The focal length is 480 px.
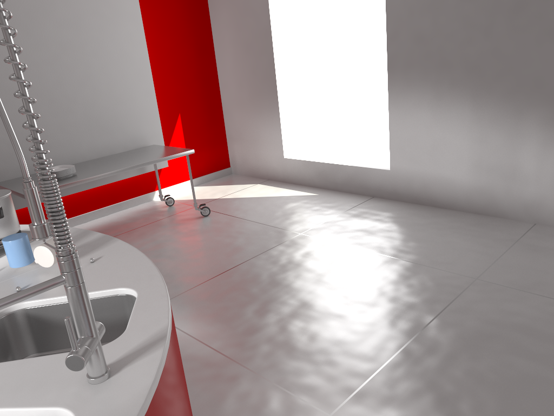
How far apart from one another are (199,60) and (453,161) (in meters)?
3.20

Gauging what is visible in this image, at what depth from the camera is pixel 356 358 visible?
2.42 meters

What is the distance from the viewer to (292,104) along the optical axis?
18.0 feet

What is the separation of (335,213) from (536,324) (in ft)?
7.14

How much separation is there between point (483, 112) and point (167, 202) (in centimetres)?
322

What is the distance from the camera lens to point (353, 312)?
9.28 feet

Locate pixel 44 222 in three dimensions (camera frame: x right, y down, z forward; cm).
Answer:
(-50, 3, 103)

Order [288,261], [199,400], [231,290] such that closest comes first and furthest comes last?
[199,400]
[231,290]
[288,261]

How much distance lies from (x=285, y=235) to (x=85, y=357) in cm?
316

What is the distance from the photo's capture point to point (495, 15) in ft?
11.6

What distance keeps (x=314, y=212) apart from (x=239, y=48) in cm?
225

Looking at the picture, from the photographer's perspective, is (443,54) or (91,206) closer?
(443,54)

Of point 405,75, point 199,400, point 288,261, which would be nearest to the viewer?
point 199,400

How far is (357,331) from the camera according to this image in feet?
8.67

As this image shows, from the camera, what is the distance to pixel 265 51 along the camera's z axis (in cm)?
525

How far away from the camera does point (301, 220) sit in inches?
173

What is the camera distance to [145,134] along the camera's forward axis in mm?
5001

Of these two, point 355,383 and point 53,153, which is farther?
point 53,153

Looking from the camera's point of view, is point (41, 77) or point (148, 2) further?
point (148, 2)

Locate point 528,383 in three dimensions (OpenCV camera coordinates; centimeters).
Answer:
(112, 78, 214)

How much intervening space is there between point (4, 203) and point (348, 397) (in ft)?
5.48

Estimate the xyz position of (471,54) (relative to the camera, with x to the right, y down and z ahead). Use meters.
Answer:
(1.52, -1.19, 3.74)

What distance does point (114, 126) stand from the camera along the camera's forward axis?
475cm
